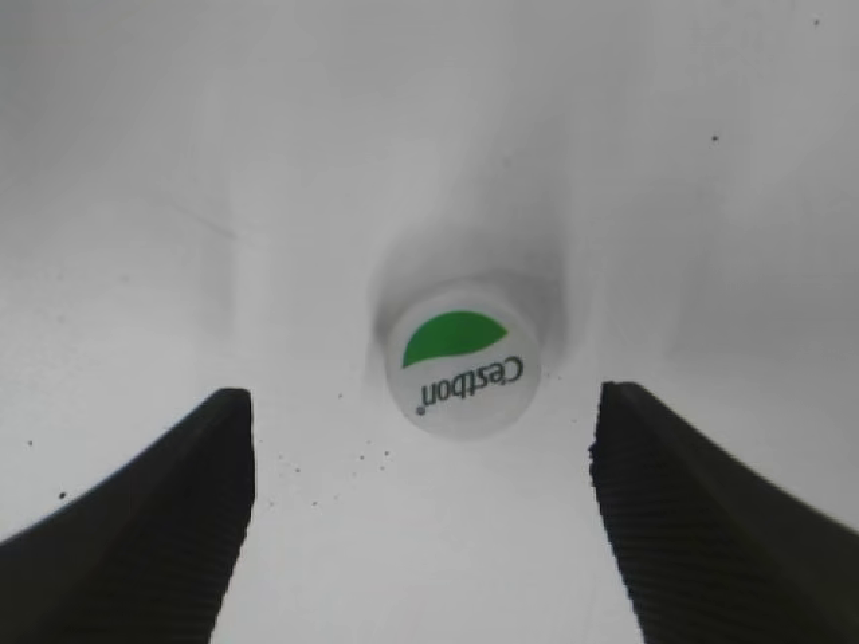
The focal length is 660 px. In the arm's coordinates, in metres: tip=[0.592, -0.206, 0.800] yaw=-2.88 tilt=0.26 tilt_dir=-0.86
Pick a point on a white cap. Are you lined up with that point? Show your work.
White cap: at (463, 362)
Going straight down, the gripper lands at: (430, 421)
Error right in the picture: about 0.007 m
Error up in the picture: about 0.013 m
Picture right, in the arm's axes = (cos(yaw), sin(yaw)) = (cos(-2.88), sin(-2.88)) = (-0.966, -0.259)
Picture up, in the arm's axes = (-sin(yaw), cos(yaw)) = (0.259, -0.966)
Move = error right * picture right + error up * picture up = 0.007 * (-0.966, -0.259) + 0.013 * (0.259, -0.966) = (-0.003, -0.014) m
Target = tip + move = (0.592, -0.206) + (-0.003, -0.014) = (0.589, -0.220) m
Distance to move = sqrt((-0.003)^2 + (-0.014)^2) = 0.014 m
Lined up (within 0.02 m)? 0.014 < 0.02, so yes
